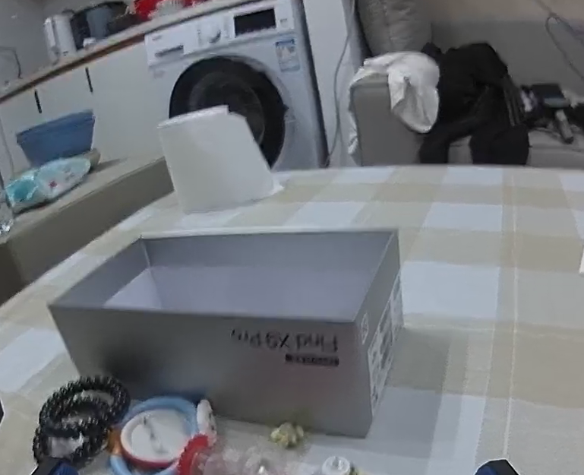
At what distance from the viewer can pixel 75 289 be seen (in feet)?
0.872

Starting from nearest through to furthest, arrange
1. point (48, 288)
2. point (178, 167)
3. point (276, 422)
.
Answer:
point (276, 422) < point (48, 288) < point (178, 167)

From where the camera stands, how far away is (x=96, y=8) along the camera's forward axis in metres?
1.804

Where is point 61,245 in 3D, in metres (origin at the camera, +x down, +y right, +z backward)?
(0.000, -0.307, -0.578)

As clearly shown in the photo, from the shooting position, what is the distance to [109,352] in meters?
0.240

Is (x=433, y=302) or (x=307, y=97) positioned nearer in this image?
(x=433, y=302)

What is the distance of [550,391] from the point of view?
0.665 ft

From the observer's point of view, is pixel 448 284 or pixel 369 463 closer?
pixel 369 463

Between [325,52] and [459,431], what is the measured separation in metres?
1.422

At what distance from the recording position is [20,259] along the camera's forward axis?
1.695 ft

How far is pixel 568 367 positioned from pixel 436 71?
1169 mm

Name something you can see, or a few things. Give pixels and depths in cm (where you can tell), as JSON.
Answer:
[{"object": "open grey box", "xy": [234, 330], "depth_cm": 19.8}, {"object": "blue ring", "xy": [152, 445]}]

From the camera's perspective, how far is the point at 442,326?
0.273 m

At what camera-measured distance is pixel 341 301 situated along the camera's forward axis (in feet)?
0.940

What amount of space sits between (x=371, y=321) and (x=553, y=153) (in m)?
1.095

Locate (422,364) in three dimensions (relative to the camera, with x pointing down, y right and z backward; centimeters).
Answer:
(6.7, 7.2, -24.2)

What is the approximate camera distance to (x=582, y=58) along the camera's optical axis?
4.463 ft

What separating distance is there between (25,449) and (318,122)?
142.7cm
